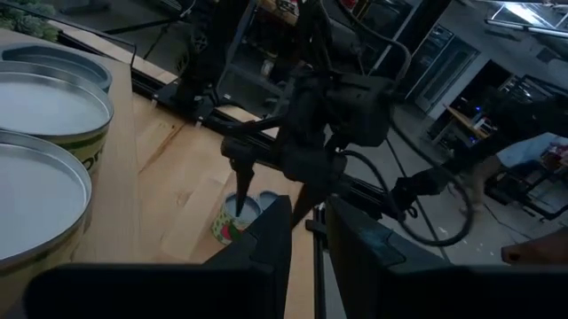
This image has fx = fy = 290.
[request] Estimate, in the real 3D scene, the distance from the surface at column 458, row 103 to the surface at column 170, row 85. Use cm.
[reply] 531.2cm
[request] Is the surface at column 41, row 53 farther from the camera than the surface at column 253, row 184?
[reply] no
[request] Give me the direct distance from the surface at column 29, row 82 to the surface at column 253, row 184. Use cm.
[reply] 45.8cm
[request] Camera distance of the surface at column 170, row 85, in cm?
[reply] 69.7cm
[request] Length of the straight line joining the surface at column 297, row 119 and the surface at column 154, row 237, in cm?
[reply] 25.6cm
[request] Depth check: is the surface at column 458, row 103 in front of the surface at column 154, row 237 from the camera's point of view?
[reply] no
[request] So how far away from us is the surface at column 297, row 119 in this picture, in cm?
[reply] 35.4cm
